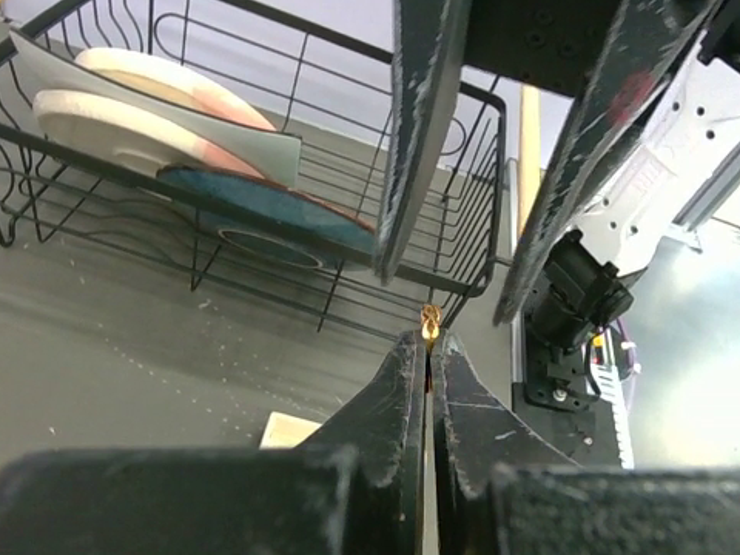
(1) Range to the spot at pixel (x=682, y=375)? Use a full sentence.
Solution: The spot at pixel (x=682, y=375) appears at a camera distance of 681 millimeters.
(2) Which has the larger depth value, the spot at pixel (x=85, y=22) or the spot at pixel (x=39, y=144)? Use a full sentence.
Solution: As for the spot at pixel (x=85, y=22) and the spot at pixel (x=39, y=144), the farther away is the spot at pixel (x=85, y=22).
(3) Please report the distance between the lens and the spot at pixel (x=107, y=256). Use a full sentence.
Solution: The range from the camera to the spot at pixel (x=107, y=256) is 582 millimeters.
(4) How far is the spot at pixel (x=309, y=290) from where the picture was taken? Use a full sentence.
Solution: In camera coordinates, the spot at pixel (x=309, y=290) has a depth of 621 millimeters.
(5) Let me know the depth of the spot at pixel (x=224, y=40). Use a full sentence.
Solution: Along the camera's viewing axis, the spot at pixel (x=224, y=40) is 764 millimeters out.
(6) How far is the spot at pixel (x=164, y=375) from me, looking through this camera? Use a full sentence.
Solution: The photo places the spot at pixel (x=164, y=375) at a depth of 521 millimeters.
